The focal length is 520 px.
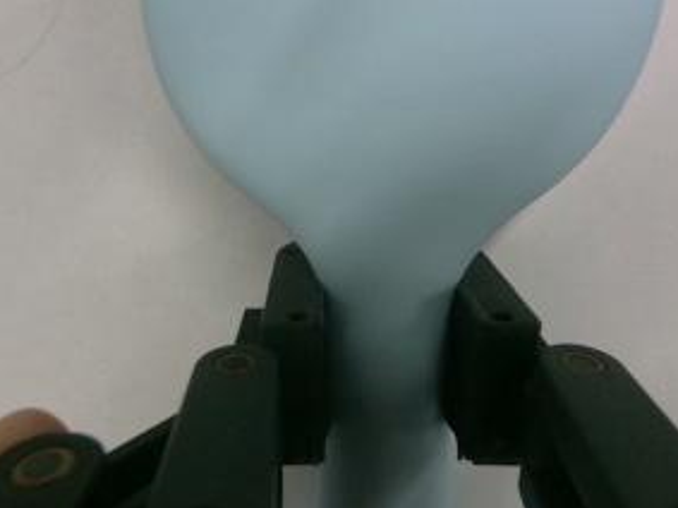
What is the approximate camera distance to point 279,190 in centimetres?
7.3

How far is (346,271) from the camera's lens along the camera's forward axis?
7.9 centimetres

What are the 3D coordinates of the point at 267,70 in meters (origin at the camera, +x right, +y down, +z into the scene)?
(-0.009, -0.023, 0.065)

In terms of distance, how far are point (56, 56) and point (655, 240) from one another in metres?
0.14

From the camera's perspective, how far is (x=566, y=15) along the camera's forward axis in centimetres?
6.2

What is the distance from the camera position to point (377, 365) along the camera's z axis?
0.272 ft

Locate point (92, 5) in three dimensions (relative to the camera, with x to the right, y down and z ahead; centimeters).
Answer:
(-5.3, -5.3, 10.9)

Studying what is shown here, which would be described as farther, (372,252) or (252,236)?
(252,236)

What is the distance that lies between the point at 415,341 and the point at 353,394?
0.044 ft

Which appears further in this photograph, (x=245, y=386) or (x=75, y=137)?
(x=75, y=137)

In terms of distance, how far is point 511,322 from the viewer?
0.07 meters

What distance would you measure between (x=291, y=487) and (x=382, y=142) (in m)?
0.08

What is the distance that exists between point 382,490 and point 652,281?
0.08m

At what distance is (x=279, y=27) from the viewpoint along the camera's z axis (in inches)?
2.46

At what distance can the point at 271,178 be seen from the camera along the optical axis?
0.237ft

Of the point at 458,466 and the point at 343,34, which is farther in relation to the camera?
the point at 458,466

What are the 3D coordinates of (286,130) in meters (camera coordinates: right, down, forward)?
(-0.007, -0.016, 0.068)

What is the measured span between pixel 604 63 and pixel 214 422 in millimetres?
65

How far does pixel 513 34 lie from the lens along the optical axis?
0.206ft

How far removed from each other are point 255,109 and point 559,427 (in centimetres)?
5.5

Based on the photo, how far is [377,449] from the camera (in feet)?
0.28
